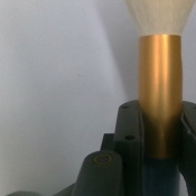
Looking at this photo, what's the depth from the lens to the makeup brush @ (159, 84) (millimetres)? 81 millimetres
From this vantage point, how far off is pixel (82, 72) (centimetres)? 13.3 centimetres
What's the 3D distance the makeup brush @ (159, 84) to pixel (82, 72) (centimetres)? 6.1 centimetres
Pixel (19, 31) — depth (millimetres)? 138 millimetres
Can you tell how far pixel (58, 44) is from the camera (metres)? 0.136 metres
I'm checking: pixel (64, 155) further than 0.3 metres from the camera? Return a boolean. false
